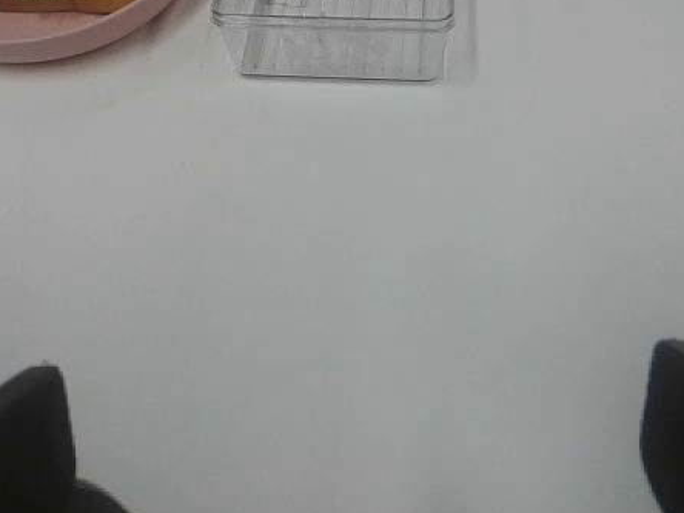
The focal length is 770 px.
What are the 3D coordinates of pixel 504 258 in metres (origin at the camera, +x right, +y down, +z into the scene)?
(0.079, 0.001, 0.373)

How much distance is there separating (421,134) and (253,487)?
0.658 feet

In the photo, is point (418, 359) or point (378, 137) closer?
point (418, 359)

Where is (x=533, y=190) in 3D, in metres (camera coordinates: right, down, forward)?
(0.098, -0.034, 0.392)

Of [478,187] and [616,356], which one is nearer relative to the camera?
[616,356]

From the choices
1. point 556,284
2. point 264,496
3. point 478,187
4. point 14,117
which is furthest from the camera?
point 14,117

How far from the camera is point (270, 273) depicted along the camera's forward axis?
37.6 cm

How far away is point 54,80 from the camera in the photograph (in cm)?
45.0

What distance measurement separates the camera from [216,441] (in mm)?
337

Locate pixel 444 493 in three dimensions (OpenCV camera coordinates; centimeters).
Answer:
(4.2, 9.6, 32.1)

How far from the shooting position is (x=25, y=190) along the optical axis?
0.410 metres

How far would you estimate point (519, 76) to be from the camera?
0.432 m

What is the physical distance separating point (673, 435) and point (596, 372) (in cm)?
24.0

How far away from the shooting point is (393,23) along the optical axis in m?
0.396

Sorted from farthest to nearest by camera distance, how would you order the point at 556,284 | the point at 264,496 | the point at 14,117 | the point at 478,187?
the point at 14,117, the point at 478,187, the point at 556,284, the point at 264,496

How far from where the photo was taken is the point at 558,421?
0.332m

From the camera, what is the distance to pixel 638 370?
342 mm

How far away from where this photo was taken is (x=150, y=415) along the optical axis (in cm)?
34.4

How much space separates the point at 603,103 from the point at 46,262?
303mm

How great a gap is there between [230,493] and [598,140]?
0.254m

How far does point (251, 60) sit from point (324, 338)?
0.561ft

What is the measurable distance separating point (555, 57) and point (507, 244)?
5.13 inches
